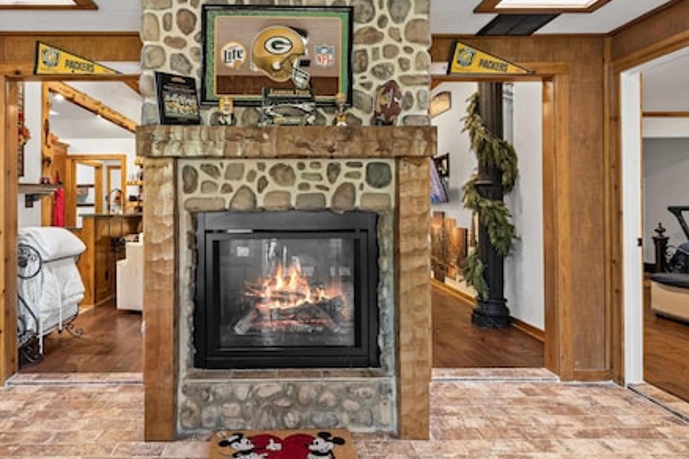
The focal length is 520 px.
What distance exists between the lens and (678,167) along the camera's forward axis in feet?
30.9

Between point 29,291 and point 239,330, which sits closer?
point 239,330

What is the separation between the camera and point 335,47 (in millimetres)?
2844

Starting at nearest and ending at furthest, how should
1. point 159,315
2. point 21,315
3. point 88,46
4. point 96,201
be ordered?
point 159,315
point 88,46
point 21,315
point 96,201

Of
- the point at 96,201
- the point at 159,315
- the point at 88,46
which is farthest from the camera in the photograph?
the point at 96,201

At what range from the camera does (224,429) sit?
109 inches

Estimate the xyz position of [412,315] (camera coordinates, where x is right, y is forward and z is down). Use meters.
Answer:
(0.35, 2.80, 0.44)

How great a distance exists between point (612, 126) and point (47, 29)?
3772 mm

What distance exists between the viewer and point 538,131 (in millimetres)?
4836

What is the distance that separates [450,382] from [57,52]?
3398 millimetres

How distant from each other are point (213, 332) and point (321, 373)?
0.63 meters

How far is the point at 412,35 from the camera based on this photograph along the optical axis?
2.90 m

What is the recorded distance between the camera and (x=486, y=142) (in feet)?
17.1

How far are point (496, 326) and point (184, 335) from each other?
3.38 meters

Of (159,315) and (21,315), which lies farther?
(21,315)

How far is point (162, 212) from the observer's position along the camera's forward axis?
2.60 meters

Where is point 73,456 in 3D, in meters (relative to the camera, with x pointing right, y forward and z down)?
(-1.30, 2.44, 1.09)

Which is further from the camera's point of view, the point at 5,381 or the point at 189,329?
the point at 5,381

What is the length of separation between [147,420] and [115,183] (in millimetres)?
11128

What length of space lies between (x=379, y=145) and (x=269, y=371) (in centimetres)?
134

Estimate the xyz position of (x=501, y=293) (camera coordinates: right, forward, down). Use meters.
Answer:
(1.50, 5.35, 0.61)

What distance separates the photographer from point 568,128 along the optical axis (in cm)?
368

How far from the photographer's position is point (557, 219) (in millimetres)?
3730
